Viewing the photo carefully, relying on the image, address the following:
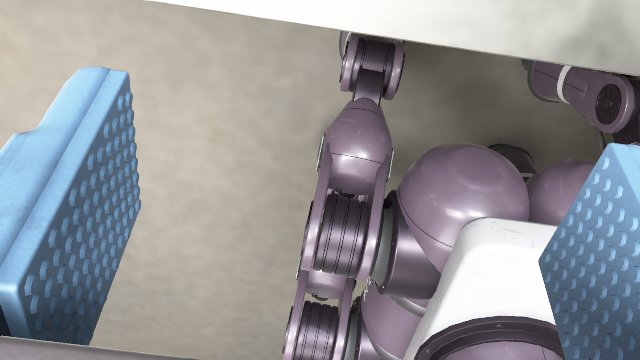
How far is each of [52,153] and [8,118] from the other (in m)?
1.347

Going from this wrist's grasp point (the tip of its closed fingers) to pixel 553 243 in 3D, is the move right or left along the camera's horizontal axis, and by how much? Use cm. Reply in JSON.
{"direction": "right", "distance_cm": 4.5}

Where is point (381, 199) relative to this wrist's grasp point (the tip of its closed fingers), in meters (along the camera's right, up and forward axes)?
(0.065, -0.024, 0.584)

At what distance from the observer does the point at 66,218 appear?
0.299 ft

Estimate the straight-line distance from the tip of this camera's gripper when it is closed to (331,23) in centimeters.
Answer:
20.8

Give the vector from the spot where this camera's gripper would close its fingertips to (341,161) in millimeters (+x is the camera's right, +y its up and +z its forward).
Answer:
(18, 22, 600)

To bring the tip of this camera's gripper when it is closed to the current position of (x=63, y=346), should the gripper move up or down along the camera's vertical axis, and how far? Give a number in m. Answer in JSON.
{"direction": "down", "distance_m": 0.019}

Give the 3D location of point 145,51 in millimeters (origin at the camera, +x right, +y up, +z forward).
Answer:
(-334, 246, 1157)

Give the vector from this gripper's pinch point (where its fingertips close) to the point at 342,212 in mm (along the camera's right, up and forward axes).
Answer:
(18, -39, 575)

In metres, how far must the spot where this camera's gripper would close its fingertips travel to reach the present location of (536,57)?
0.237

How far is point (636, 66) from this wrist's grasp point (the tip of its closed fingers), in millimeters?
267

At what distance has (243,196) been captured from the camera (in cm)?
141.1

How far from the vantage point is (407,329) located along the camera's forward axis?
77.4 centimetres

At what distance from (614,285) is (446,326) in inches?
23.89

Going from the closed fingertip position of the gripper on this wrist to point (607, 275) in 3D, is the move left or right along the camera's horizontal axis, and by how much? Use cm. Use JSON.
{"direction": "right", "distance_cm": 4.6}

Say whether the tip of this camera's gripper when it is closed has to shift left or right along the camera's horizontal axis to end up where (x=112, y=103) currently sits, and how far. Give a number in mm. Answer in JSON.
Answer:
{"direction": "left", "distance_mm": 45}

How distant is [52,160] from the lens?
0.094 meters

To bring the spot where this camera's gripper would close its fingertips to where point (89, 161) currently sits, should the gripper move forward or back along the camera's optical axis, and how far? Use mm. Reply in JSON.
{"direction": "back", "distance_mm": 33}

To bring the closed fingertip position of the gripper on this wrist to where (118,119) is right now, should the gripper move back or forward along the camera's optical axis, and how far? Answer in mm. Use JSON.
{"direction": "back", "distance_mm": 21}

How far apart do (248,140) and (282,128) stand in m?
0.082
